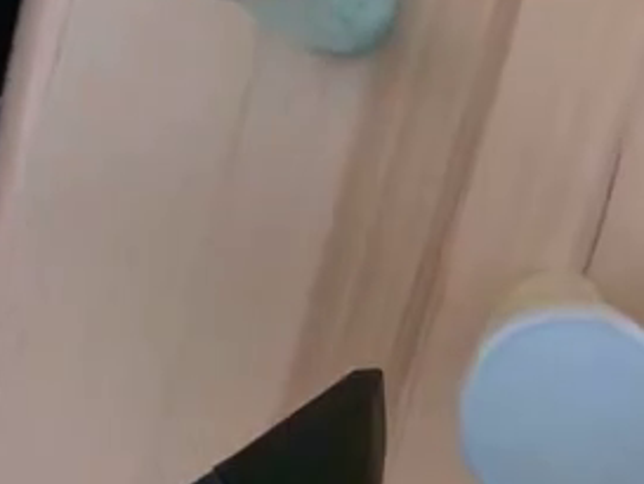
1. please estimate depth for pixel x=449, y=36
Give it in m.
Pixel x=449, y=36 sits 0.145 m from the camera.
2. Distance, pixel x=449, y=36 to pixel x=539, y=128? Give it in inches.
A string stretched from pixel x=449, y=36 to pixel x=539, y=128 would measure 1.0 in.
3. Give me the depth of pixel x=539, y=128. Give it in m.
Looking through the camera, pixel x=539, y=128 is about 0.141 m away.
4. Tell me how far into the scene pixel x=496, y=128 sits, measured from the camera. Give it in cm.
From the viewpoint of this photo, pixel x=496, y=128 is 14.3 cm away.
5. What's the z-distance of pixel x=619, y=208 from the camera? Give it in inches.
From where the picture was taken, pixel x=619, y=208 is about 5.5 in away.
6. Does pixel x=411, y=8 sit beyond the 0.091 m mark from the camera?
yes
